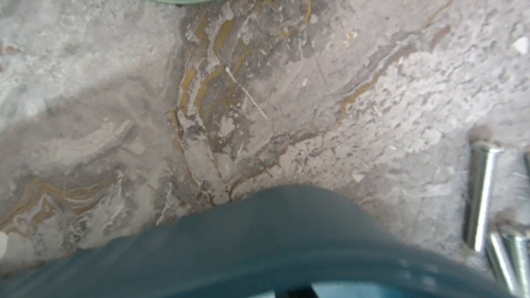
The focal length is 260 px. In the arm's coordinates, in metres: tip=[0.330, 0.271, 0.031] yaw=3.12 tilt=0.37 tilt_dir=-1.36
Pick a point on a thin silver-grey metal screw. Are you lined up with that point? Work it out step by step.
Thin silver-grey metal screw: at (485, 151)
Spot straight below the gripper: (243, 238)
Error right in the picture: about 0.093 m
Error up in the picture: about 0.040 m
Picture right, in the arm's axes = (cos(yaw), sin(yaw)) = (cos(3.12), sin(3.12)) = (-1.000, 0.022)
Picture up, in the arm's axes = (-sin(yaw), cos(yaw)) = (-0.022, -1.000)
Move = error right * picture right + error up * picture up = 0.093 * (-1.000, 0.022) + 0.040 * (-0.022, -1.000) = (-0.094, -0.038) m
Goal = tip + move = (0.330, 0.271) + (-0.094, -0.038) = (0.236, 0.233) m
Distance to move = sqrt((-0.094)^2 + (-0.038)^2) = 0.101 m
Lined up (within 0.02 m)? 0.101 >= 0.02, so no
